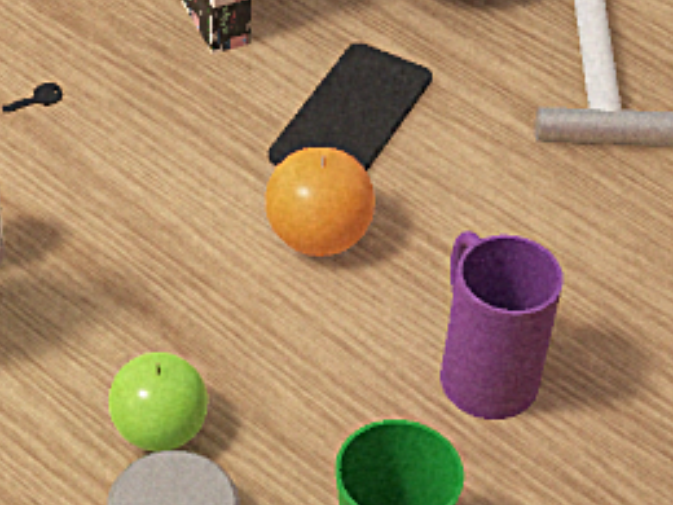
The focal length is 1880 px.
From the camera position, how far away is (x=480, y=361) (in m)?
1.258

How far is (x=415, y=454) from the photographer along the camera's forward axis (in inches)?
47.07

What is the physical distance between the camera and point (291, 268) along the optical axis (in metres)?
1.382

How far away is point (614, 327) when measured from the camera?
1.363 m

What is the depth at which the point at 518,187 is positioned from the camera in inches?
57.10

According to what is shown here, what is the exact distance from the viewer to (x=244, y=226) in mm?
1406
